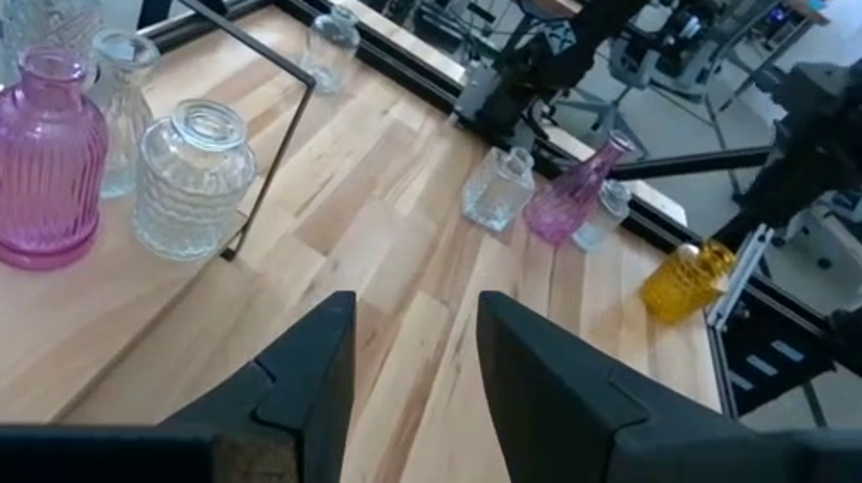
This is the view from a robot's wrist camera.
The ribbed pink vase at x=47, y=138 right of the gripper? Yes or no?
No

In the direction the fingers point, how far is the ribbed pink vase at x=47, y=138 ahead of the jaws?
184mm

